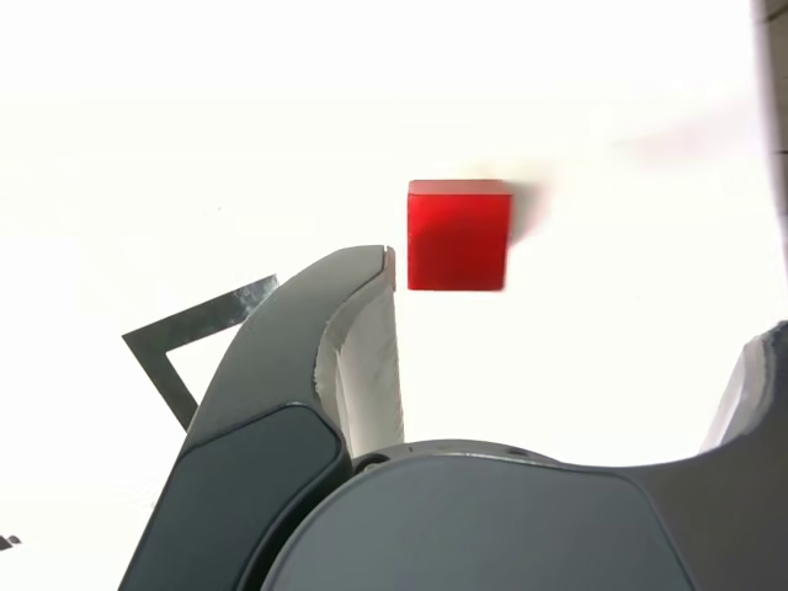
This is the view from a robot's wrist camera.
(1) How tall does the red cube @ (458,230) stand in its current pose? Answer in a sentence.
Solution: In this pose, the height of the red cube @ (458,230) is 0.041 meters.
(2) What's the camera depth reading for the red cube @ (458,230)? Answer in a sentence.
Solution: From the viewpoint of this photo, the red cube @ (458,230) is 0.185 meters away.
